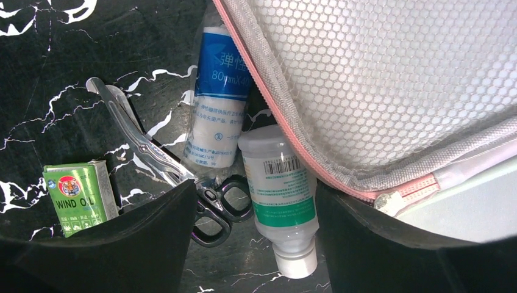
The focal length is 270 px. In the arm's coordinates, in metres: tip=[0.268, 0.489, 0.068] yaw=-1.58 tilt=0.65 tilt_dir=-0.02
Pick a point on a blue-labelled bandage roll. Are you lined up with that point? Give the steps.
Blue-labelled bandage roll: pixel (219, 104)
Going straight down, the gripper lands at: (245, 176)
Error right in the image ~ -0.014 m
Error up in the image ~ 0.042 m
Image right, in the arm's axes = (cos(yaw), sin(yaw)) = (cos(-1.58), sin(-1.58)) = (-0.009, -1.000)
Image up, in the arm's axes = (-sin(yaw), cos(yaw)) = (1.000, -0.009)
Move = error right * image right + error up * image up = -0.014 * (-0.009, -1.000) + 0.042 * (1.000, -0.009) = (0.042, 0.014) m
Goal = tip + move = (0.268, 0.489) + (0.042, 0.014) = (0.310, 0.503) m
Length of the move = sqrt(0.042**2 + 0.014**2) = 0.044 m
Lined up (within 0.02 m)? 0.044 >= 0.02, so no
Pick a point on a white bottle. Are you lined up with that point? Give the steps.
White bottle: pixel (281, 195)
Going straight down, the gripper lands at: (245, 176)
Error right in the image ~ 0.021 m
Error up in the image ~ -0.009 m
Image right, in the arm's axes = (cos(yaw), sin(yaw)) = (cos(-1.58), sin(-1.58)) = (-0.009, -1.000)
Image up, in the arm's axes = (-sin(yaw), cos(yaw)) = (1.000, -0.009)
Move = error right * image right + error up * image up = 0.021 * (-0.009, -1.000) + (-0.009) * (1.000, -0.009) = (-0.009, -0.021) m
Goal = tip + move = (0.268, 0.489) + (-0.009, -0.021) = (0.259, 0.468) m
Length of the move = sqrt((-0.009)**2 + (-0.021)**2) = 0.023 m
Lined up (within 0.02 m)? 0.023 >= 0.02, so no
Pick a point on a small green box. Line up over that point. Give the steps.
Small green box: pixel (79, 195)
Going straight down, the gripper lands at: (245, 176)
Error right in the image ~ -0.112 m
Error up in the image ~ -0.019 m
Image right, in the arm's axes = (cos(yaw), sin(yaw)) = (cos(-1.58), sin(-1.58)) = (-0.009, -1.000)
Image up, in the arm's axes = (-sin(yaw), cos(yaw)) = (1.000, -0.009)
Move = error right * image right + error up * image up = -0.112 * (-0.009, -1.000) + (-0.019) * (1.000, -0.009) = (-0.018, 0.112) m
Goal = tip + move = (0.268, 0.489) + (-0.018, 0.112) = (0.250, 0.601) m
Length of the move = sqrt((-0.018)**2 + 0.112**2) = 0.113 m
Lined up before moving (within 0.02 m)? 0.113 >= 0.02, so no
